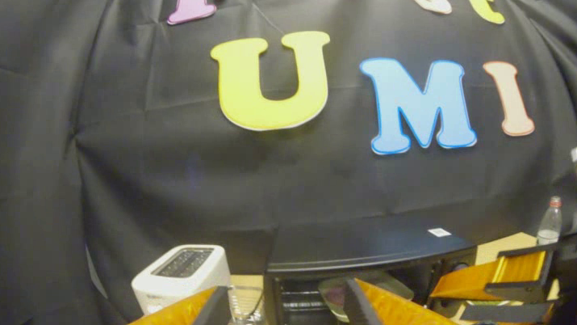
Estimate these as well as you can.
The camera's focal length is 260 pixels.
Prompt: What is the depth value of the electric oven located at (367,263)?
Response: 13.3 in

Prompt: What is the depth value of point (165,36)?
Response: 28.1 in

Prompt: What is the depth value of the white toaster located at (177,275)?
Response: 15.2 in

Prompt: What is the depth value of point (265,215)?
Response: 26.5 in

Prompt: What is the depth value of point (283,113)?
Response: 26.8 in

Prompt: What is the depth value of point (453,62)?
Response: 27.0 in

